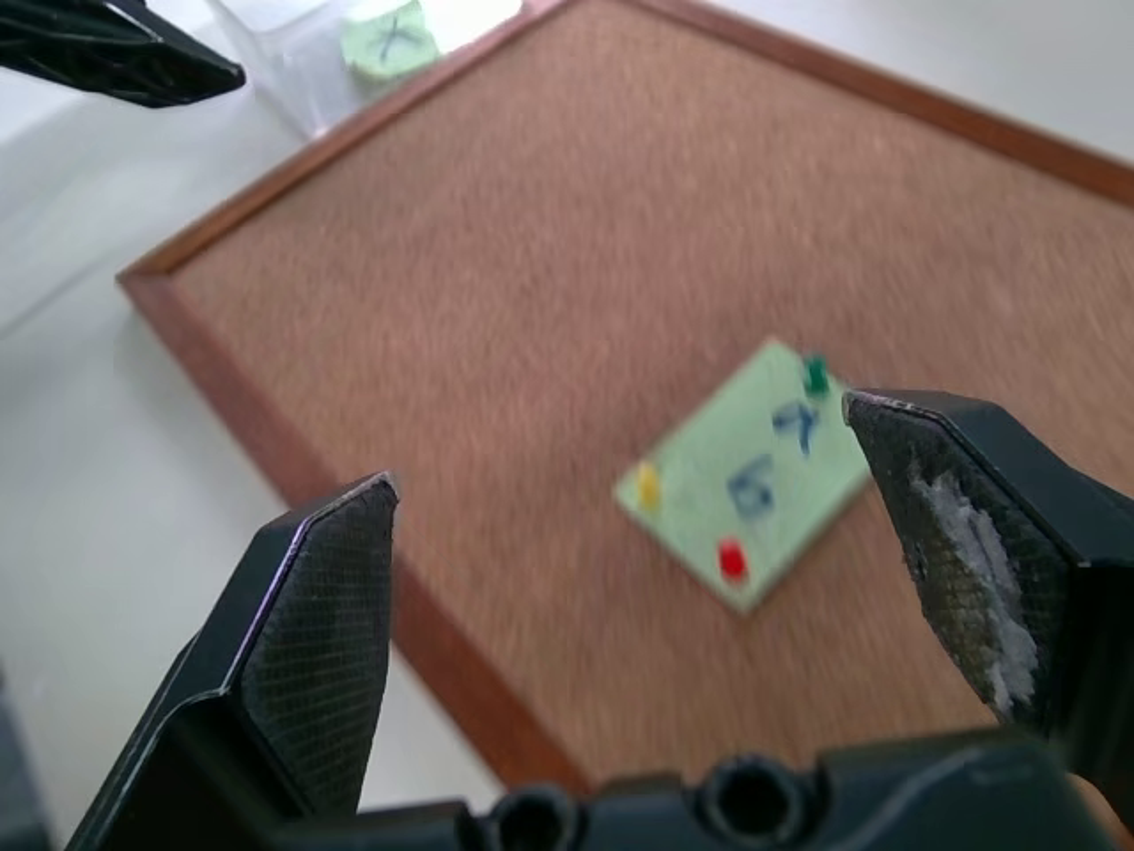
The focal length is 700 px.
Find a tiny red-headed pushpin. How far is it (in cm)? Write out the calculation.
Location: (730, 554)
Edges: (728, 539), (736, 583)
Size in the image = sqrt((736 - 728)**2 + (583 - 539)**2) = 45 px
Actual size ~ 1.3 cm
Depth = focal length * actual size / size in the image = 700 * 1.3 / 45 = 20.2 cm
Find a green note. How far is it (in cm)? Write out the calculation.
Location: (762, 468)
Edges: (696, 412), (821, 530)
Size in the image = sqrt((821 - 696)**2 + (530 - 412)**2) = 172 px
Actual size ~ 5.4 cm
Depth = focal length * actual size / size in the image = 700 * 5.4 / 172 = 22.0 cm
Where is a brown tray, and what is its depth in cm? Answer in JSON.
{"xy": [498, 282], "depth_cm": 27.6}
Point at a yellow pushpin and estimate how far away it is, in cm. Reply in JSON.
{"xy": [647, 479], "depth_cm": 22.1}
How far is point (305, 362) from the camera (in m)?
0.269
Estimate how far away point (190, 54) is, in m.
0.201
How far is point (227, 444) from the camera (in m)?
0.250
